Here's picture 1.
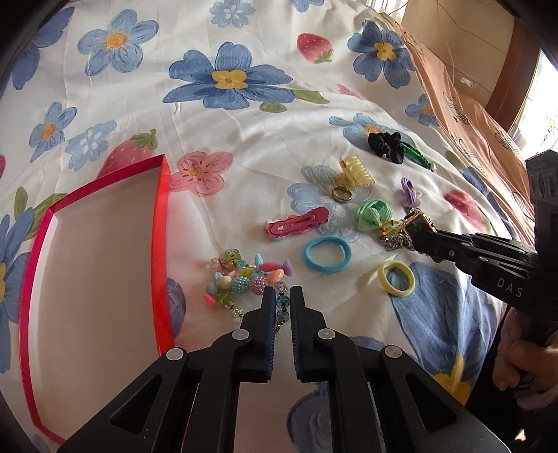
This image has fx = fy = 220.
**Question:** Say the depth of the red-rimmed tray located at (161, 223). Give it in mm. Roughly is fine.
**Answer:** 160 millimeters

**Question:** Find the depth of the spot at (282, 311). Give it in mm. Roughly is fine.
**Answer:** 126 millimeters

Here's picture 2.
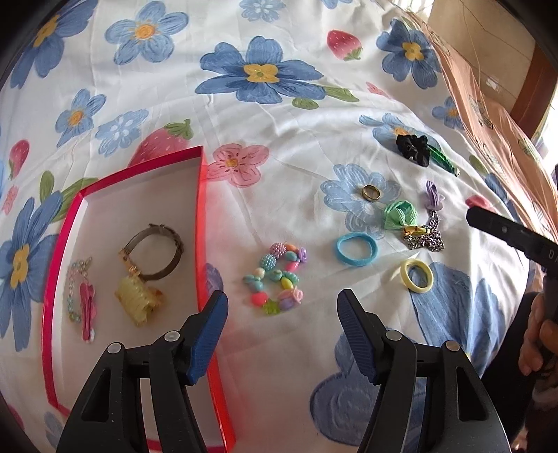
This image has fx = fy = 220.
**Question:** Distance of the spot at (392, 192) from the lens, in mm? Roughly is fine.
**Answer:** 238 millimeters

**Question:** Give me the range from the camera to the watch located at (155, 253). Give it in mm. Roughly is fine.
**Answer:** 177 millimeters

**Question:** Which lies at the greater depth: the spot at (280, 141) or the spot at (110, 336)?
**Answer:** the spot at (280, 141)

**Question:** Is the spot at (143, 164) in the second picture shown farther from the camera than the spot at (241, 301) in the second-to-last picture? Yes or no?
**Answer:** yes

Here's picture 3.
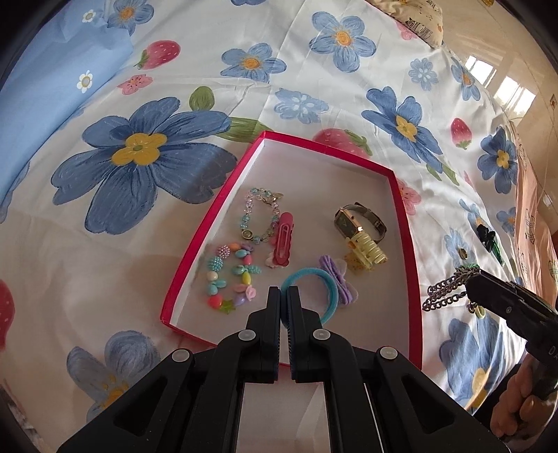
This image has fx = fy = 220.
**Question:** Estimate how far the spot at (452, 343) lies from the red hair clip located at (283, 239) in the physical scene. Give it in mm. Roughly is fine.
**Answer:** 234 millimeters

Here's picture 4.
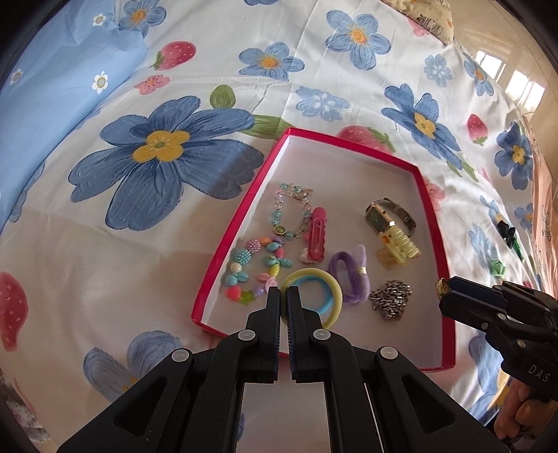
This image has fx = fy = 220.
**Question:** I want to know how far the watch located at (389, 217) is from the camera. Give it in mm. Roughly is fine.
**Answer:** 206 millimeters

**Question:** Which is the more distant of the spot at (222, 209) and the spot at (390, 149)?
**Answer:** the spot at (390, 149)

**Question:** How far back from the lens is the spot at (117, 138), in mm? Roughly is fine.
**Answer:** 231 millimeters

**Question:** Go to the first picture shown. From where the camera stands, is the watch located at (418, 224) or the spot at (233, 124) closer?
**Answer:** the watch located at (418, 224)

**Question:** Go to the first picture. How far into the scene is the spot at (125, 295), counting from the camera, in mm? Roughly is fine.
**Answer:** 137 millimeters

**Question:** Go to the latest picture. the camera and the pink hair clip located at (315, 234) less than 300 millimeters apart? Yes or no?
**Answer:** yes

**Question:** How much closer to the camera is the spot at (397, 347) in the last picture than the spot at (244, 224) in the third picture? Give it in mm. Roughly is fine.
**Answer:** 68 millimeters

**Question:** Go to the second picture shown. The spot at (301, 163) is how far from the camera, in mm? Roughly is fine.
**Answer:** 245 millimeters

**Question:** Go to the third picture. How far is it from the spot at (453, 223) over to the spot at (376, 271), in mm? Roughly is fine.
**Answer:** 261 millimeters

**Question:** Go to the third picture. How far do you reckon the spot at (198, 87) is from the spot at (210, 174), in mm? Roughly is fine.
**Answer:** 243 millimeters

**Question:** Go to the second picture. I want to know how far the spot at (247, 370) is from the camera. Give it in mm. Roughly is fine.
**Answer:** 128 millimeters

